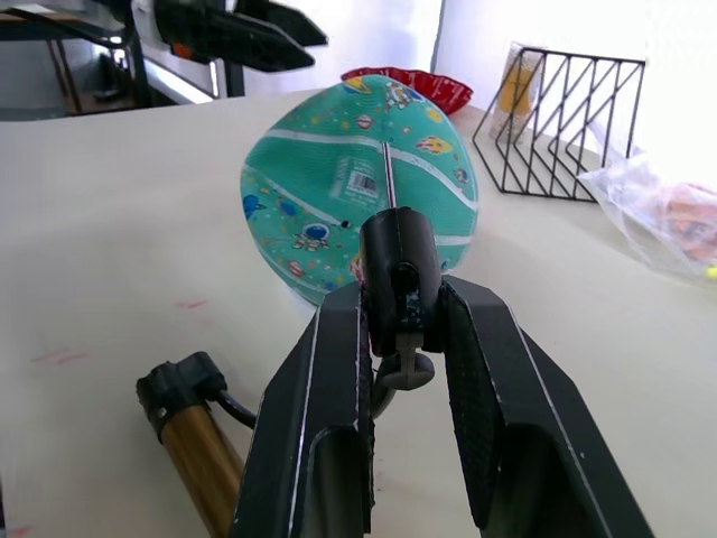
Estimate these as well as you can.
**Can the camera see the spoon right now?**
no

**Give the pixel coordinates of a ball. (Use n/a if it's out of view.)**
x=336, y=213

